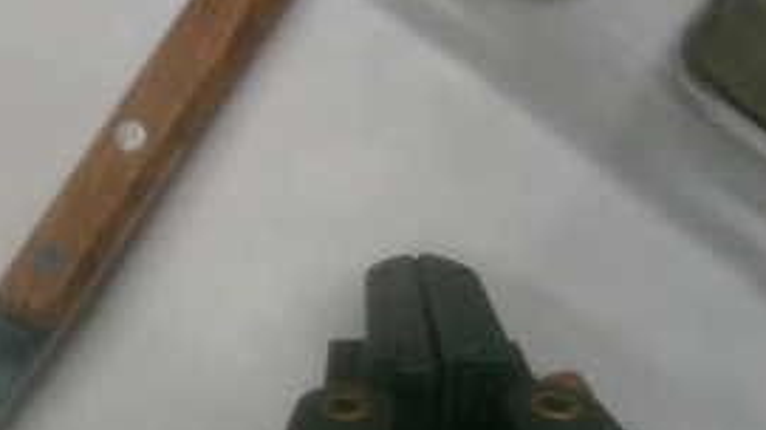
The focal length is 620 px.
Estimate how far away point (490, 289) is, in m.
0.115
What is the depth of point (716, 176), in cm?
11.9
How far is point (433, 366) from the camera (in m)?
0.073
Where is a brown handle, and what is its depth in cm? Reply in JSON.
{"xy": [176, 94], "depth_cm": 11.7}
